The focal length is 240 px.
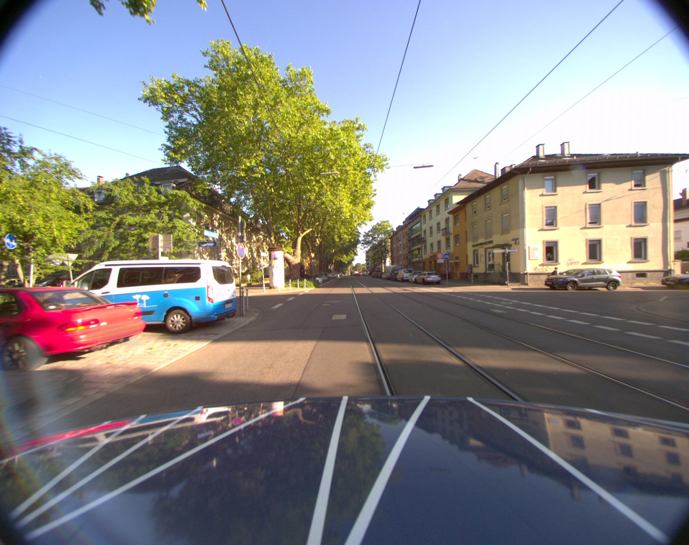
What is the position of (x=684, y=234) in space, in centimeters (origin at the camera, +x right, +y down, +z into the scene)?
(4547, -546, 3249)

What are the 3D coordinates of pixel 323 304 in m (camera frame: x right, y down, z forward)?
(-1.25, 1.59, 13.18)

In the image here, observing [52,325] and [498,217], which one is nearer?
[52,325]

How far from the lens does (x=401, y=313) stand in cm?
949

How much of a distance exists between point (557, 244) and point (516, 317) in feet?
58.7

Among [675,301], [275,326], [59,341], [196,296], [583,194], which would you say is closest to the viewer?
[59,341]

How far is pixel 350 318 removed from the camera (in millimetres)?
8745

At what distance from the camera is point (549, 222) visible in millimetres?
20882

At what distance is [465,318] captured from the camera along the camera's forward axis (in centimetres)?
817

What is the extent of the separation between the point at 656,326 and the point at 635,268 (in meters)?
20.1

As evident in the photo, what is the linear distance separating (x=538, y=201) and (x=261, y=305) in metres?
23.7

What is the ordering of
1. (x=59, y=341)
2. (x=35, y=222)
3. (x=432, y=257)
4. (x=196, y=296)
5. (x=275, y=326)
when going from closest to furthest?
(x=59, y=341)
(x=196, y=296)
(x=275, y=326)
(x=35, y=222)
(x=432, y=257)

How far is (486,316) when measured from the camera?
8.50 m

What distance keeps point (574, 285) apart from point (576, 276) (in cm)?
60

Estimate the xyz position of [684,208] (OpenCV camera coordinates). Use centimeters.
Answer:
(4546, -890, 3248)

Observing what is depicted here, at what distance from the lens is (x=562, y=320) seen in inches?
307

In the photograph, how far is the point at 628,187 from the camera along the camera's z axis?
786 inches

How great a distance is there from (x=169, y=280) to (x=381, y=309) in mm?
7699

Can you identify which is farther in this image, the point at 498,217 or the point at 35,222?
the point at 498,217

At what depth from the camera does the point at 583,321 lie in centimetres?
762

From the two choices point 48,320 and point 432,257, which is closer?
point 48,320

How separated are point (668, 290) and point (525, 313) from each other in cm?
1727

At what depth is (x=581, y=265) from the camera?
20.4 m
